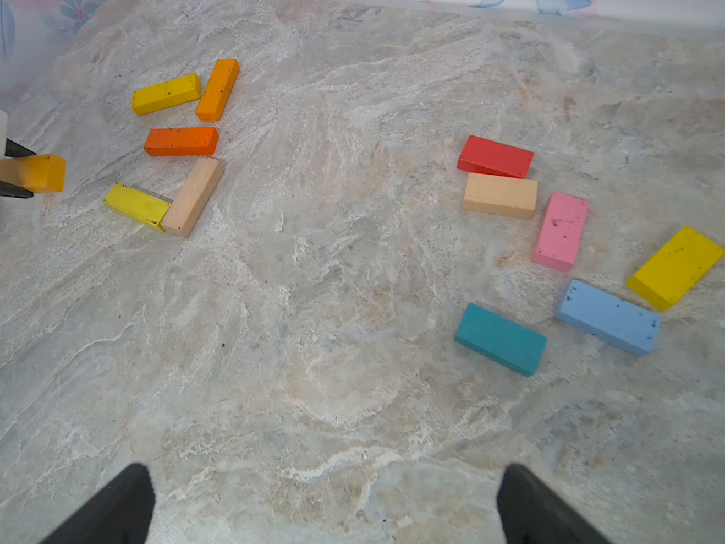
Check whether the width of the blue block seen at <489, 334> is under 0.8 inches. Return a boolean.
False
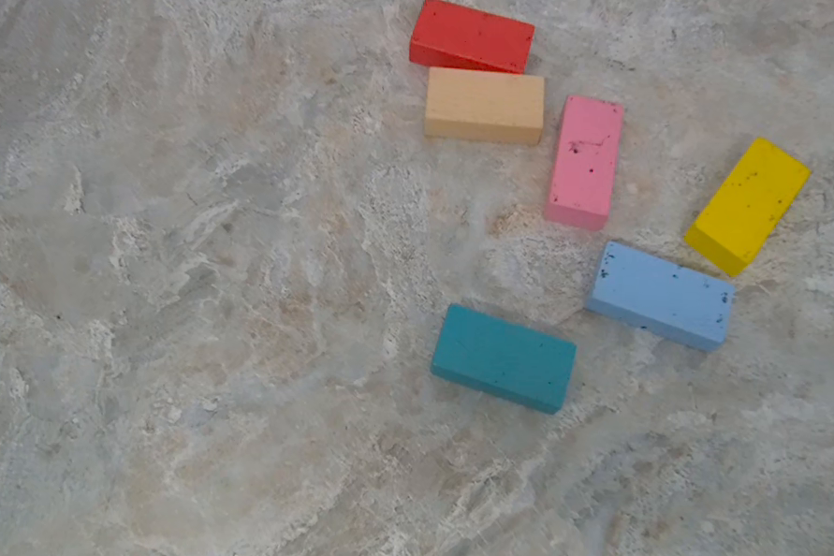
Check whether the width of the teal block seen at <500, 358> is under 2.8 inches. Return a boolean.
True
